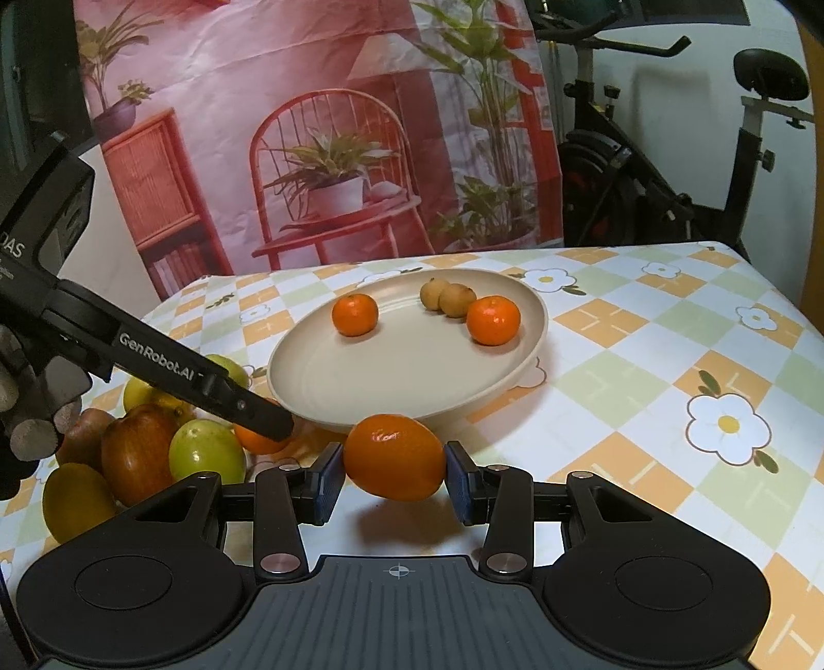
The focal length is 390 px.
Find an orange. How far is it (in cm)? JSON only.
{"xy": [393, 456], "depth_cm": 12.6}
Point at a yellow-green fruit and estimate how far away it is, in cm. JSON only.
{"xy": [78, 501], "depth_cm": 15.8}
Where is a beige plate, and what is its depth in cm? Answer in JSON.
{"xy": [418, 366], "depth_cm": 26.0}
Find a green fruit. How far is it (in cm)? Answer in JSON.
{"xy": [204, 445], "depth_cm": 18.1}
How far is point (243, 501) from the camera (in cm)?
8.7
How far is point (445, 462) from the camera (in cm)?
13.1
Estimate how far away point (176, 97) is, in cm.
63.0
